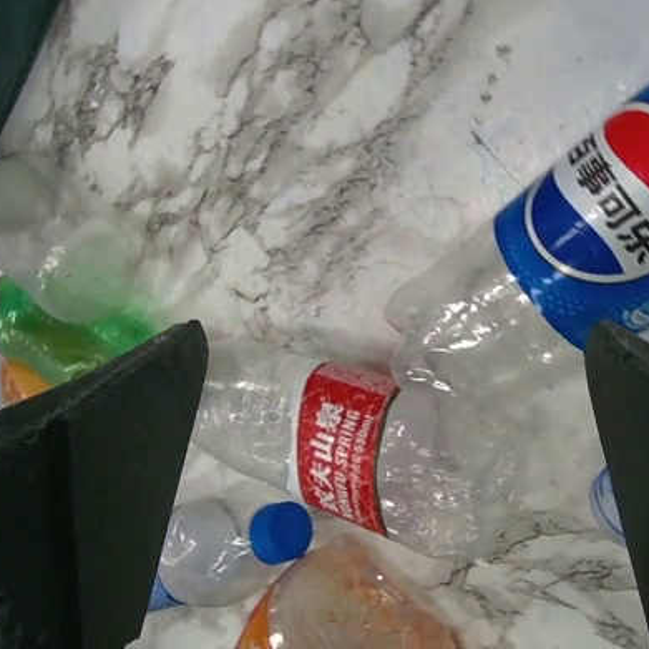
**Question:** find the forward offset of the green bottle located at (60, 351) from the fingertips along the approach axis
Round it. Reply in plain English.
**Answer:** Along the gripper's pointing direction, the green bottle located at (60, 351) lies ahead of the fingertips by 14 cm.

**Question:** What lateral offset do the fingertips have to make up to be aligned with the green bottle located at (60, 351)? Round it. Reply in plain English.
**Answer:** To line the gripper up with the green bottle located at (60, 351), it needs to move 22 cm to the left.

